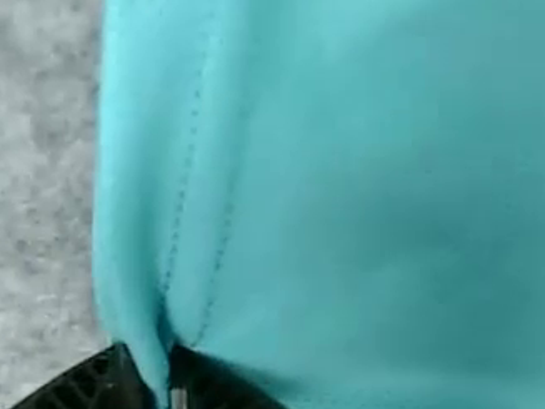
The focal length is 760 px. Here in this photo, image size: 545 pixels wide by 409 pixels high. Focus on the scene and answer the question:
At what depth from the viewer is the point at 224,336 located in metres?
0.113

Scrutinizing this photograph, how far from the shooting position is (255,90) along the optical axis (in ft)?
0.327

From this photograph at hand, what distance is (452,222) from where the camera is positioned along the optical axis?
0.111 m

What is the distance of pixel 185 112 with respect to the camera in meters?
0.099

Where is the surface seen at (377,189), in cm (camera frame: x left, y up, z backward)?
(-1.4, 0.2, -10.7)

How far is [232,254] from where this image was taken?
0.108 metres

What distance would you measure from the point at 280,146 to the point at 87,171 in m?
0.027

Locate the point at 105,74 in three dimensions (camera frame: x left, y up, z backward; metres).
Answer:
(0.022, 0.017, -0.097)

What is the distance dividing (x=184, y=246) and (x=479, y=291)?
0.145ft

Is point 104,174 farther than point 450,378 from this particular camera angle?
No

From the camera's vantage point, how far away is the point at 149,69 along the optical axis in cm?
9.6

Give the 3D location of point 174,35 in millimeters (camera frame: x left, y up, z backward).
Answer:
(12, 21, -95)

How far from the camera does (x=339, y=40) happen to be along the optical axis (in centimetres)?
9.9

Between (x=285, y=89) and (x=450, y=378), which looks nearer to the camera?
(x=285, y=89)

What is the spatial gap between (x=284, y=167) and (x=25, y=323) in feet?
0.150

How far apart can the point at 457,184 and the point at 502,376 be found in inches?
1.32

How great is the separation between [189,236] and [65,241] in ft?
0.060

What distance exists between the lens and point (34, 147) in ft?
0.332

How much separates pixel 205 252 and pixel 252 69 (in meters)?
0.027

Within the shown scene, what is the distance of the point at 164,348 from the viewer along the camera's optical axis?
0.113 meters
